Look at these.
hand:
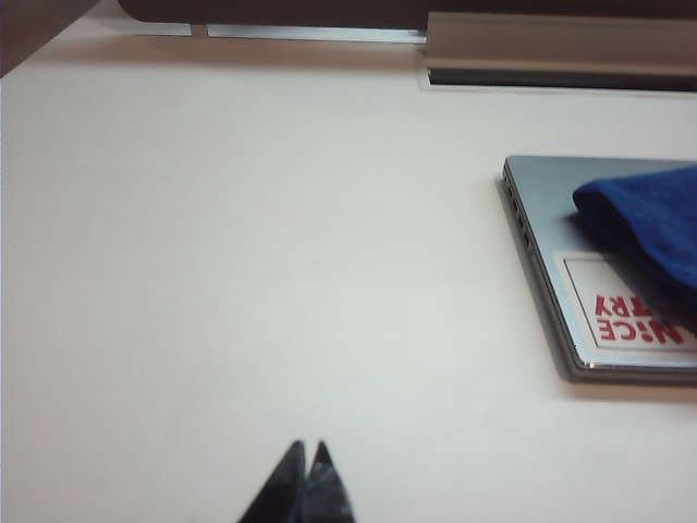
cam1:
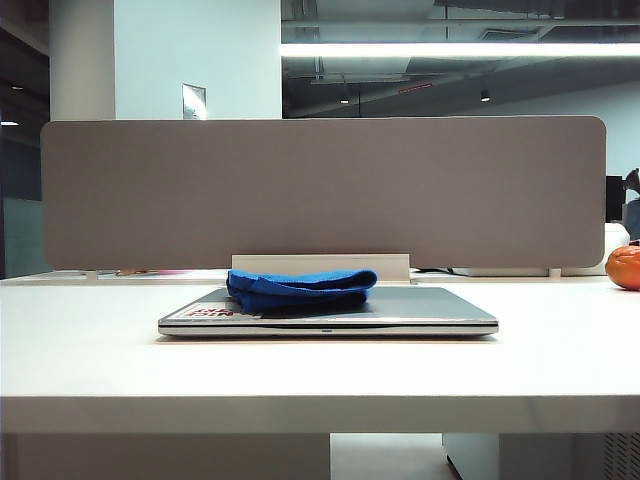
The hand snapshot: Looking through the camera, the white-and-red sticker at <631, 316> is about 311 mm away.
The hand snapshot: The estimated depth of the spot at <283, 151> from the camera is 485 mm.
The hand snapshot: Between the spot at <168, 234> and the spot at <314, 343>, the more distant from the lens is the spot at <168, 234>.
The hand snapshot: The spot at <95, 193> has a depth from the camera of 426 mm.
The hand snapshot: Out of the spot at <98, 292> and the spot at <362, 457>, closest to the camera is the spot at <362, 457>.
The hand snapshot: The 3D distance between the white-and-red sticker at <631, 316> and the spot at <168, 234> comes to 332 mm.
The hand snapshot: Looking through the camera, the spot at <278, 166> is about 465 mm away.
